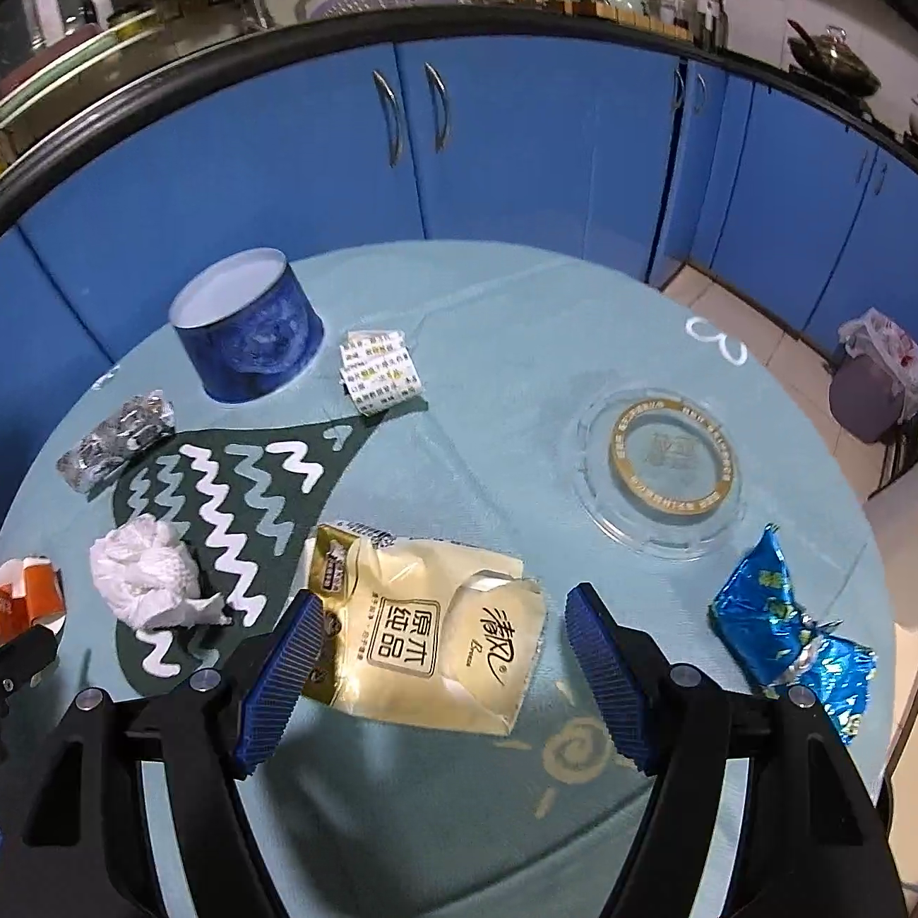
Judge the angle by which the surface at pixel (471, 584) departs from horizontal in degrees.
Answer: 22 deg
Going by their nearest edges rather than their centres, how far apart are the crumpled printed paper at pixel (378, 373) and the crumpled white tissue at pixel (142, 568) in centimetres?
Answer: 9.3 cm
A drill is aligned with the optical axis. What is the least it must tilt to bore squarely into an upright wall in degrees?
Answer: 56 deg
